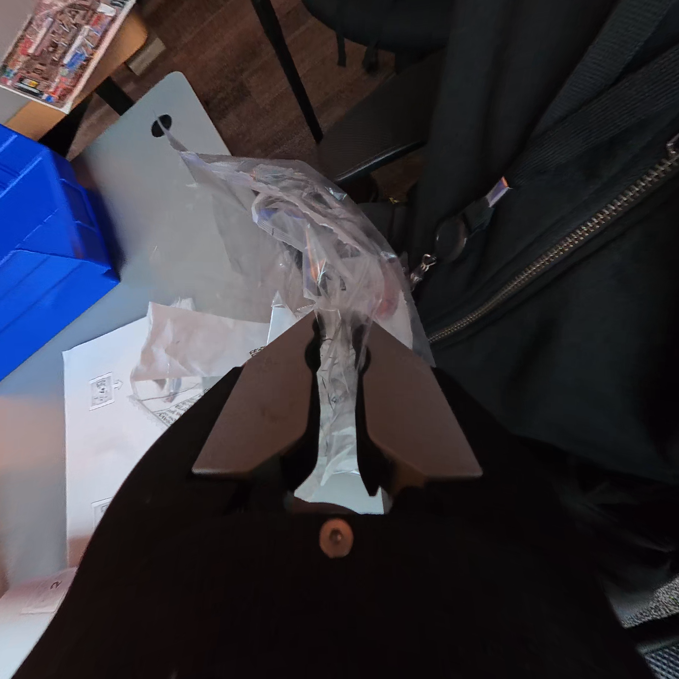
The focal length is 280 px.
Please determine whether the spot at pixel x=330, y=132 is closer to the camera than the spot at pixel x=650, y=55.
no
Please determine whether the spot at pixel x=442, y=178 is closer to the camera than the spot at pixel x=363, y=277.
no
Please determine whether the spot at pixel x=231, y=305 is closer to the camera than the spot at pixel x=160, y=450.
no
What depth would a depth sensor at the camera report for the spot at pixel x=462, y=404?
It's about 0.082 m away.
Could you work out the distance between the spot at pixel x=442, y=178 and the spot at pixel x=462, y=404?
They're about 0.199 m apart.
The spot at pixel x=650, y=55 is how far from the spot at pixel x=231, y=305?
About 0.314 m.
